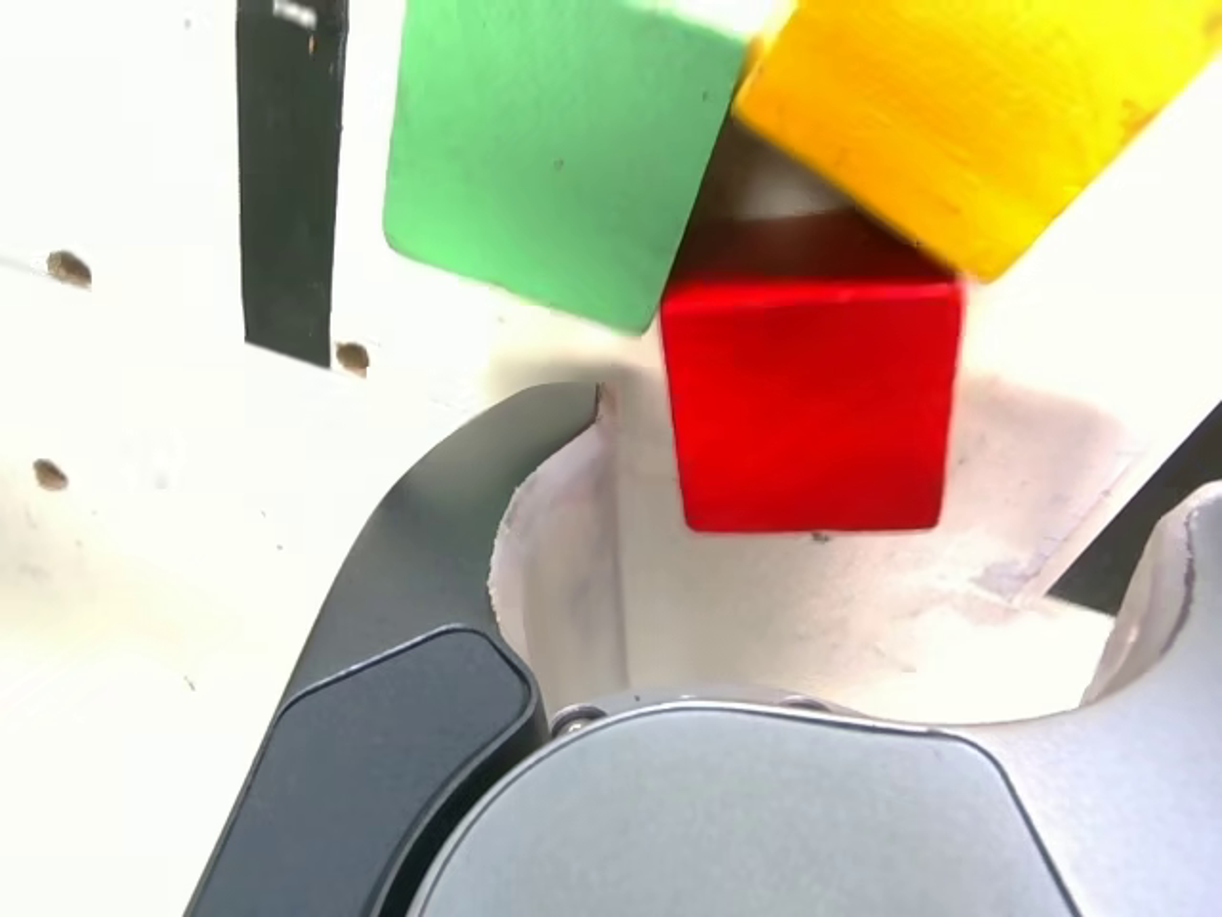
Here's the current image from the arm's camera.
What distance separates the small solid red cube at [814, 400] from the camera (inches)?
The depth is 4.2 inches.
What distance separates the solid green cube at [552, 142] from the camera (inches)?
The depth is 3.7 inches.
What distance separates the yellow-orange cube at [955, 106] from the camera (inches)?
The depth is 3.2 inches.
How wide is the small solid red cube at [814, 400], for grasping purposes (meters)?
0.041 meters, roughly.
